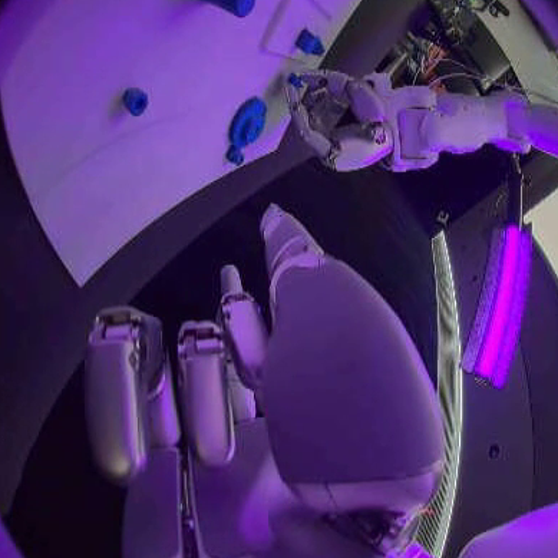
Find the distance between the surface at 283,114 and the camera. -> Approximately 304 millimeters
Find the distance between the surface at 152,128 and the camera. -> Approximately 126 millimeters
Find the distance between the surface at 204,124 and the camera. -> Approximately 177 millimeters
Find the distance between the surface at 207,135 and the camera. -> Approximately 194 millimeters
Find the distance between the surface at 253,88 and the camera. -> Approximately 195 millimeters
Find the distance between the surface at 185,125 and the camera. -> Approximately 157 millimeters
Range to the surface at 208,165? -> Approximately 238 millimeters
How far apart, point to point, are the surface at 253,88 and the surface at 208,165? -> Approximately 99 millimeters
